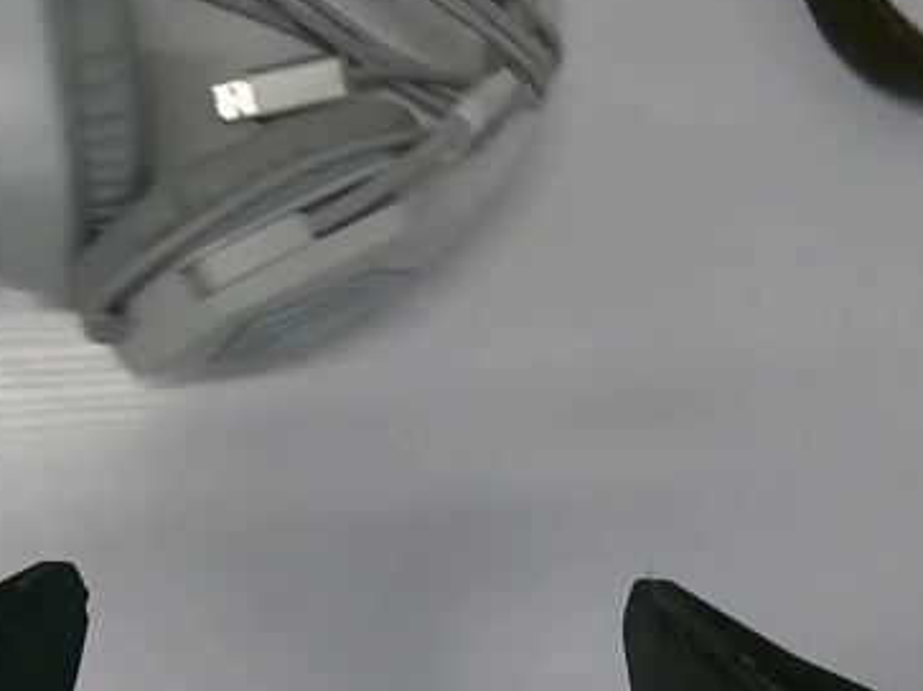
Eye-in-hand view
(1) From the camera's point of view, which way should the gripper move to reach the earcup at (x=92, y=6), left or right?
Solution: left
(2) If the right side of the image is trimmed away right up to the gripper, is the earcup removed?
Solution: no
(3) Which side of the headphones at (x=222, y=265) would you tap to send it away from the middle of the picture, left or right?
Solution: right
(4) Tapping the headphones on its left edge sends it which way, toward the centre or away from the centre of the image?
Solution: toward the centre
